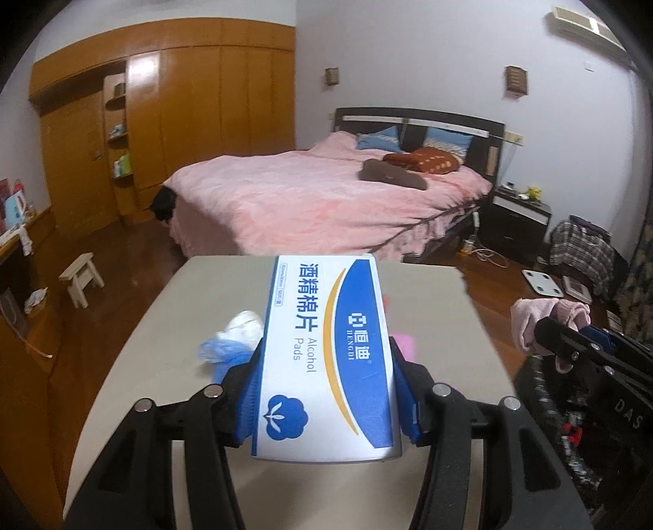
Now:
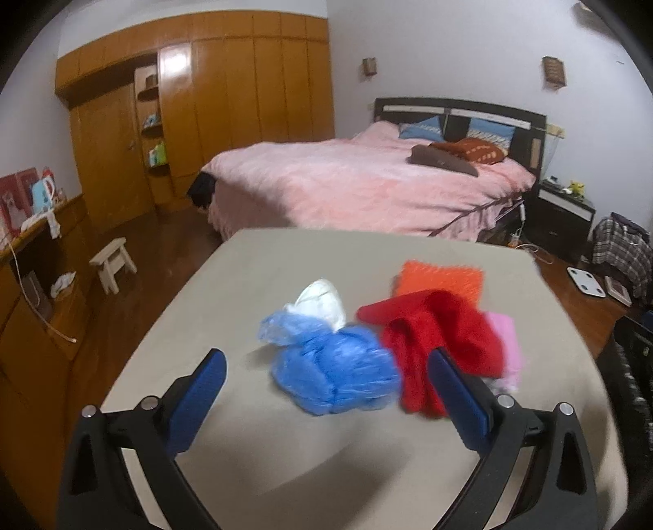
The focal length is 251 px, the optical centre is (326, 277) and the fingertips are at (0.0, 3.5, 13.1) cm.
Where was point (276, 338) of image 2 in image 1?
[210, 357]
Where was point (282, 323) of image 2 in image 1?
[214, 347]
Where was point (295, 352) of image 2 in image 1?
[224, 367]
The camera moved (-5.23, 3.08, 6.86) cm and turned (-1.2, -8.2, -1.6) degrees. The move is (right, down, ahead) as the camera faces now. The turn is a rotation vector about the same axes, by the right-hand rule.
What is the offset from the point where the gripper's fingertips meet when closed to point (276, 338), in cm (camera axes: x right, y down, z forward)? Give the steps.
In image 1: (210, 357)
Lens distortion: too large to triangulate
Estimated depth ≈ 18.3 cm
Right of the camera ≈ -3.8 cm
Down from the camera ≈ 4.6 cm
Offset = (right, down, depth) - fingertips = (-3.8, 4.6, 18.3) - (0.0, 3.5, 13.1) = (-3.8, 1.1, 5.2) cm
Between the fingers? no
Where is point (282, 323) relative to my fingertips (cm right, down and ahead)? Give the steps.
In image 1: (214, 347)
Lens distortion: too large to triangulate
Estimated depth ≈ 18.6 cm
Right of the camera = (x - centre x) × depth / focal length = (282 - 326) × 18.6 / 251 = -3.3 cm
Down from the camera = (y - centre y) × depth / focal length = (323 - 277) × 18.6 / 251 = 3.4 cm
Offset = (right, down, depth) - fingertips = (-3.3, 3.4, 18.6) - (0.0, 3.5, 13.1) = (-3.3, -0.1, 5.5) cm
Between the fingers? no
